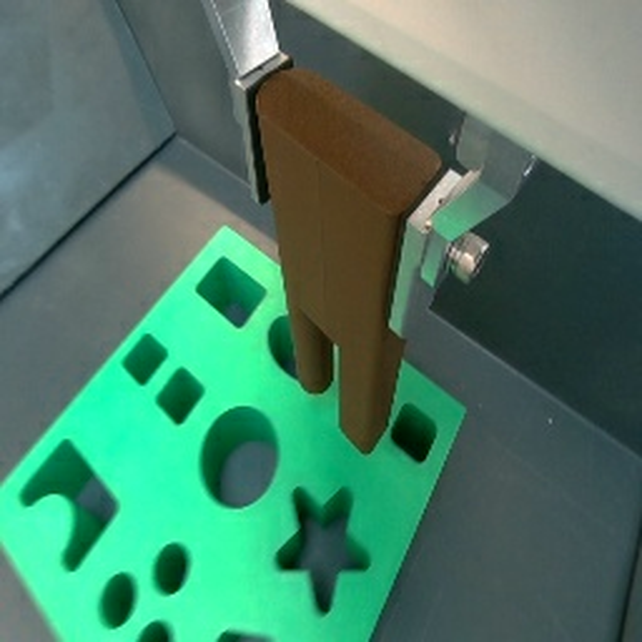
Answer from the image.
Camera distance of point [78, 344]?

Around 35.7cm

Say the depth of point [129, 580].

Around 23.8cm

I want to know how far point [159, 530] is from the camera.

Around 24.0cm

